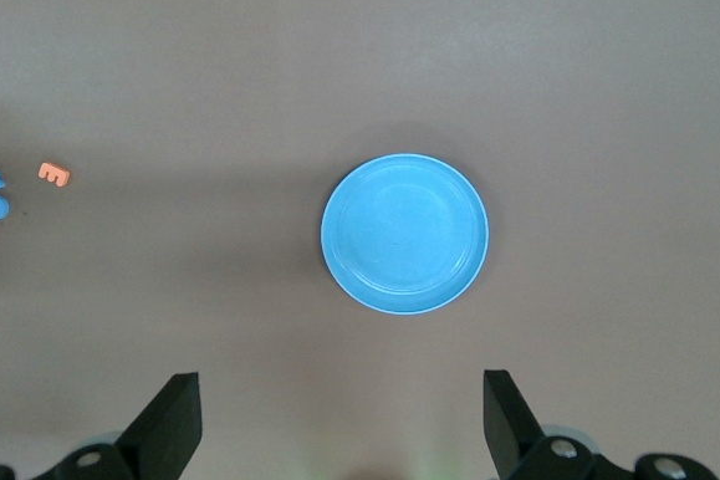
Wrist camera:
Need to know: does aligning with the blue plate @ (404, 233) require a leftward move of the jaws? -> no
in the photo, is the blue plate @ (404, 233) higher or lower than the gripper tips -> higher
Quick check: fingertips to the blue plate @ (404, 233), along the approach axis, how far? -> roughly 42.1 cm
